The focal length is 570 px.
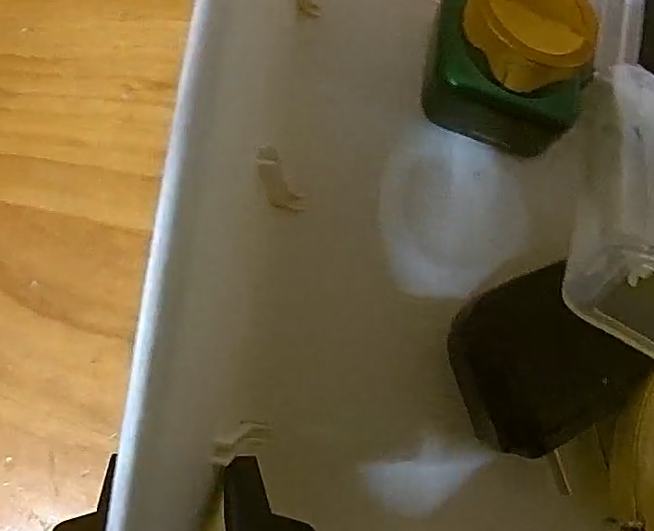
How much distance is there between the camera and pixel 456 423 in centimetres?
14.1

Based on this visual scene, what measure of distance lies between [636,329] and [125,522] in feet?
0.374

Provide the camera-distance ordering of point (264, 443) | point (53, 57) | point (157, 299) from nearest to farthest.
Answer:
point (157, 299) < point (264, 443) < point (53, 57)

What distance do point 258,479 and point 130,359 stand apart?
6.3 centimetres

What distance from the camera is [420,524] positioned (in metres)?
0.137

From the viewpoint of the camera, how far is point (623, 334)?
0.118 m

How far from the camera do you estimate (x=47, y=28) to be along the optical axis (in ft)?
0.521

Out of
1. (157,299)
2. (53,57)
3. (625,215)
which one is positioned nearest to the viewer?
(157,299)

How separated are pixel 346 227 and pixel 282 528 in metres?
0.080

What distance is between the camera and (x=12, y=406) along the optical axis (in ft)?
0.463

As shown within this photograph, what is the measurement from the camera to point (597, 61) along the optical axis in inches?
5.31

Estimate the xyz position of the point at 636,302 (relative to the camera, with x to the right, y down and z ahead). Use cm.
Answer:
(7.3, 0.6, 11.7)

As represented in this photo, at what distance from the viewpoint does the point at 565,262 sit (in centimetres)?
13.4

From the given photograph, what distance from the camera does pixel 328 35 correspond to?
0.154 metres

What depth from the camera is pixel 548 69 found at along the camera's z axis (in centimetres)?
11.6

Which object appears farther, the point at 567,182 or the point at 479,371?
the point at 567,182

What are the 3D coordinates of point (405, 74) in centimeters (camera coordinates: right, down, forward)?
(2.4, -5.4, 15.4)

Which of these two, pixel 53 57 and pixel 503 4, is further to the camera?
pixel 53 57

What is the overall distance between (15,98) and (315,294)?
0.112 metres

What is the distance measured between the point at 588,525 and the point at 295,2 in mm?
166

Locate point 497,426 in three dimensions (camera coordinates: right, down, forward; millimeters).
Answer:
(40, 35, 122)

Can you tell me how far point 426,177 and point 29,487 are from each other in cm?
14.2
